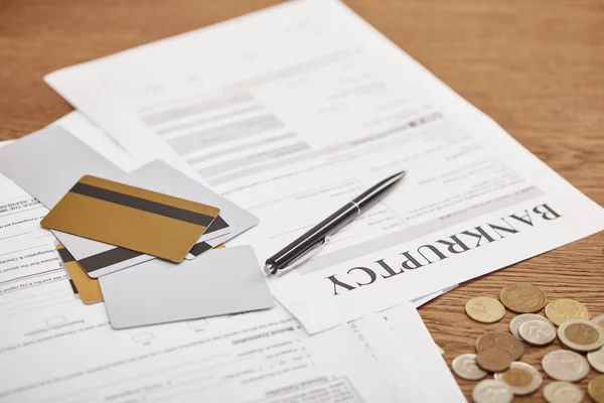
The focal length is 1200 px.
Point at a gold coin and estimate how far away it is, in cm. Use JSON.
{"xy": [520, 378], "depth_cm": 60.6}
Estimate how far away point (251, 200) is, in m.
0.71
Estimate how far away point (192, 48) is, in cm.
84.4
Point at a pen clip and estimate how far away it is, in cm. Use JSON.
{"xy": [303, 257], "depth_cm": 66.5}
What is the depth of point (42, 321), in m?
0.63
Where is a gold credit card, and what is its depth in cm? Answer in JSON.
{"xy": [131, 218], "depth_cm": 67.8}
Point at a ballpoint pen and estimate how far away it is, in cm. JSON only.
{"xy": [327, 228], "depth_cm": 67.6}
